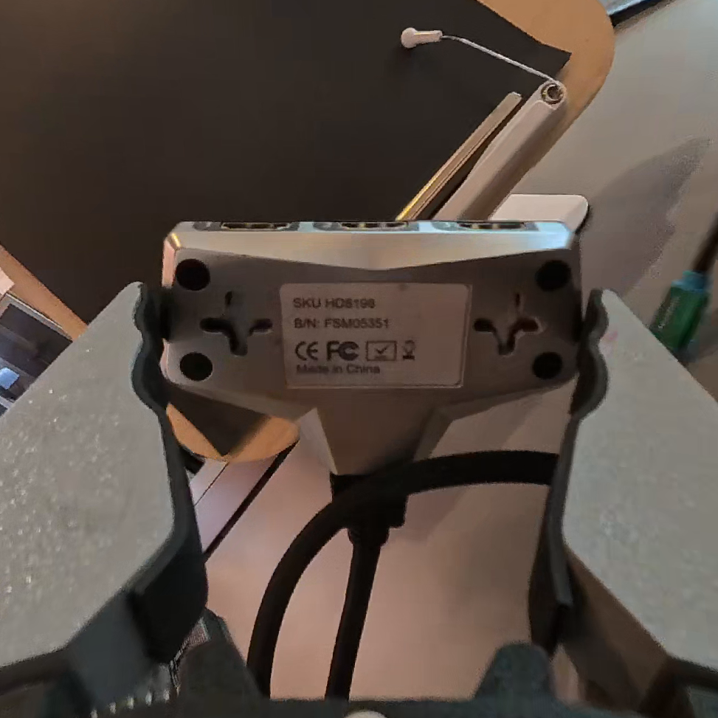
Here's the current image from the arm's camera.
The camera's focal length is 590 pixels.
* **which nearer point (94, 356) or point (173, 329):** point (94, 356)
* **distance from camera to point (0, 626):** 6 cm
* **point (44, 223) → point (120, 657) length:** 34 cm
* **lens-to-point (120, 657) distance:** 7 cm
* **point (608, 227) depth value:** 36 cm
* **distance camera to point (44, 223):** 35 cm
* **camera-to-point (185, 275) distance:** 13 cm
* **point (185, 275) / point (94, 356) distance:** 3 cm
